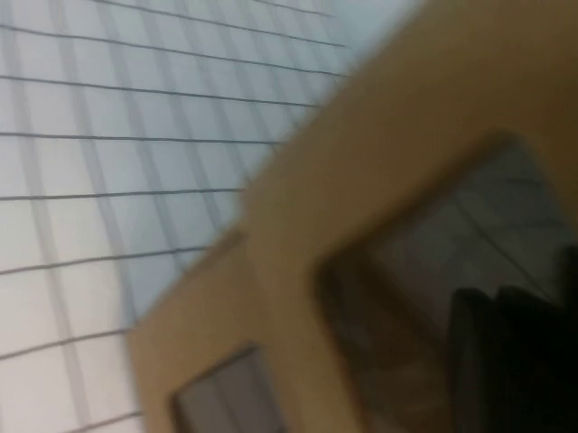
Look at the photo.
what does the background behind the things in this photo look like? it's a pale, whitish surface crossed by a grid of darker lines.
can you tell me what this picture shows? it's a blurry close-up of tan-brown shapes with rounded rectangular openings, with a pale gridded surface behind them and something dark in the lower right corner.
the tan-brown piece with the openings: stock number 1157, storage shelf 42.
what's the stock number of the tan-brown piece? its stock number is 1157.
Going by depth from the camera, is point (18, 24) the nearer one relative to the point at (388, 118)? Nope
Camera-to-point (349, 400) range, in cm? That's 18.1 centimeters.
